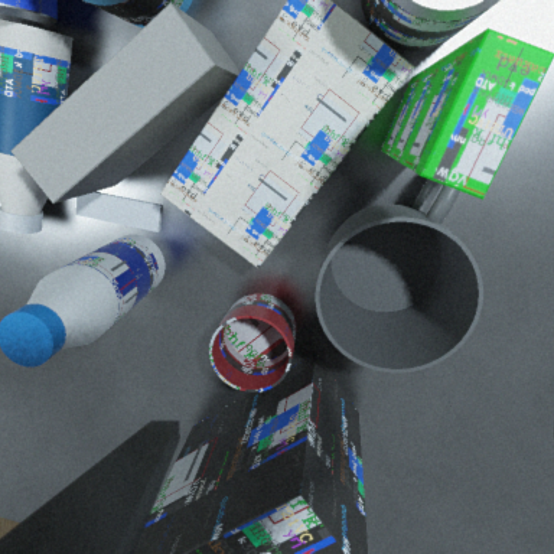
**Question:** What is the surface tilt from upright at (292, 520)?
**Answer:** 90 deg

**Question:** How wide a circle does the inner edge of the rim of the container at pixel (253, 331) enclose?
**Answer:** 5.4 centimeters

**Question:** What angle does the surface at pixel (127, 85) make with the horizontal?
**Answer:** 0 deg

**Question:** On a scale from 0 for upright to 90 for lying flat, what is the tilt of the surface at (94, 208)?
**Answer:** 90 deg

